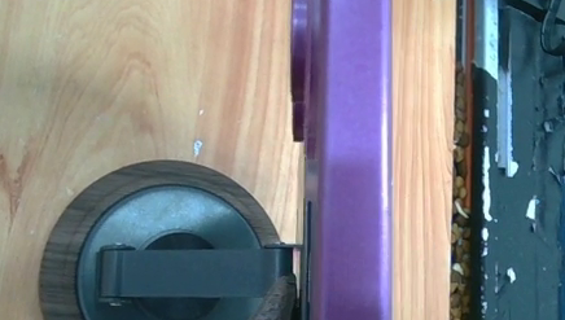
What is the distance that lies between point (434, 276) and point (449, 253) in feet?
0.05

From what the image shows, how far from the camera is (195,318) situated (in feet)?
0.67

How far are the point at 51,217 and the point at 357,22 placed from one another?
16.9 centimetres

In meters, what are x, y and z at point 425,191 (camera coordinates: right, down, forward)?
(0.074, 0.016, 0.286)

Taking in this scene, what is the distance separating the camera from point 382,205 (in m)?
0.07

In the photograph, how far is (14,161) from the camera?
210 millimetres

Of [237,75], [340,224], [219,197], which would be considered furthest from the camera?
[237,75]

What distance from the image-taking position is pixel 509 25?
348 millimetres

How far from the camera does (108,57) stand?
234 mm

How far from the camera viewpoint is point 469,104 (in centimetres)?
31.9

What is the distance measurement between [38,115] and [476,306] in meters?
0.22

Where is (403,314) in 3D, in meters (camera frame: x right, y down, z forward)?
(0.058, 0.074, 0.261)

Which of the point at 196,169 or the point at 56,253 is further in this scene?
the point at 196,169

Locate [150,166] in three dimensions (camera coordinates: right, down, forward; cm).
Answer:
(-5.1, 0.3, 22.3)

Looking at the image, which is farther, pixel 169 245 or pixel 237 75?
pixel 237 75

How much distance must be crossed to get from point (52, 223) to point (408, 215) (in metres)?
0.16

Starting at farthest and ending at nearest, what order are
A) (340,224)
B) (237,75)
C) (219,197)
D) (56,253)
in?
1. (237,75)
2. (219,197)
3. (56,253)
4. (340,224)

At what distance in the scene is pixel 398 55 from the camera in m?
0.30

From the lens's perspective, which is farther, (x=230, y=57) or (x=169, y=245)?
(x=230, y=57)

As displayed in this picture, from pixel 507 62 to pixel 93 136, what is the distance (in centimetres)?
24.3

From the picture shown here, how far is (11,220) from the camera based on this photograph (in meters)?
0.20

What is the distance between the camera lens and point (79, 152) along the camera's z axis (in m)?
0.22
